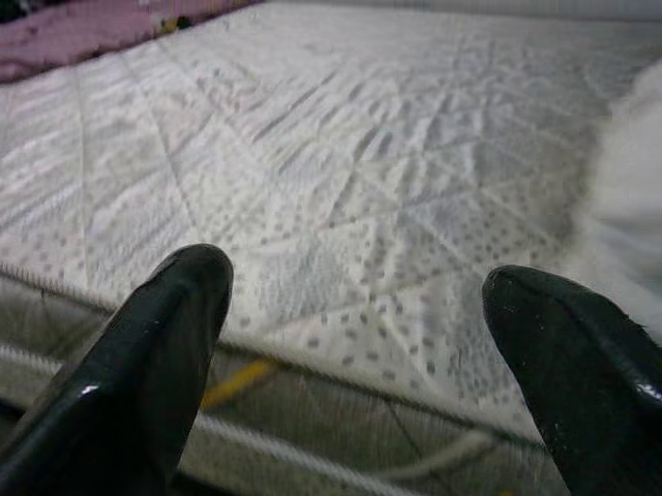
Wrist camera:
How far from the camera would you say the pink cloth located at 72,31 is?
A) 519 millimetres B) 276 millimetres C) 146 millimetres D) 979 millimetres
D) 979 millimetres
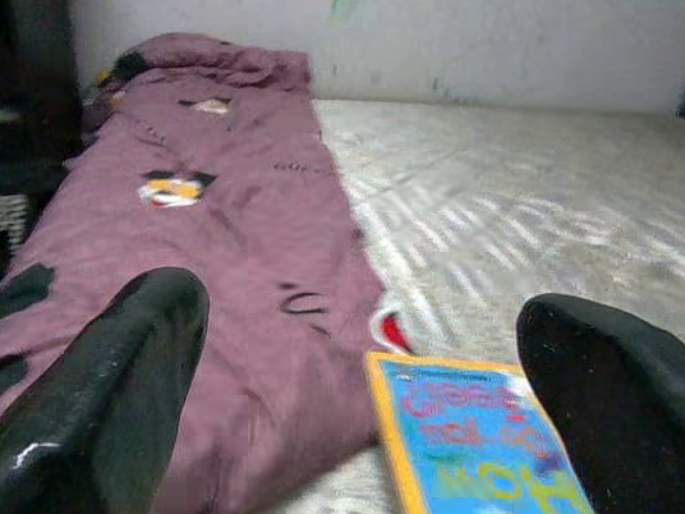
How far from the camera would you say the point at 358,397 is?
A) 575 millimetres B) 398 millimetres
B) 398 millimetres
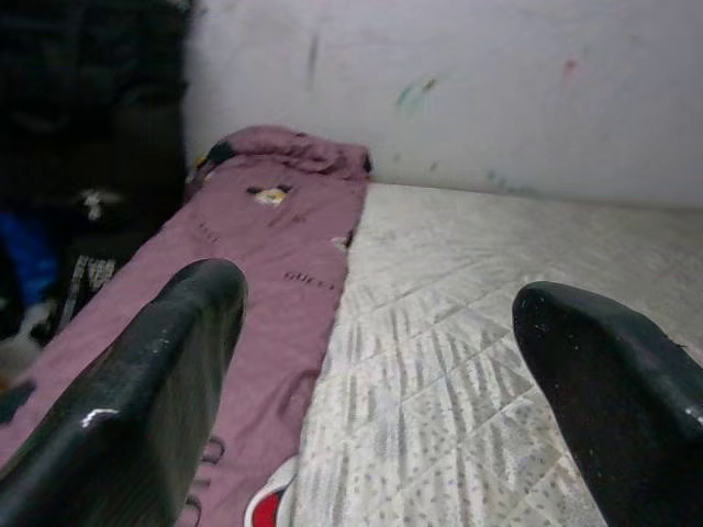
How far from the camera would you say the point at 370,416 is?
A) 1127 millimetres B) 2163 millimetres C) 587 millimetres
C) 587 millimetres
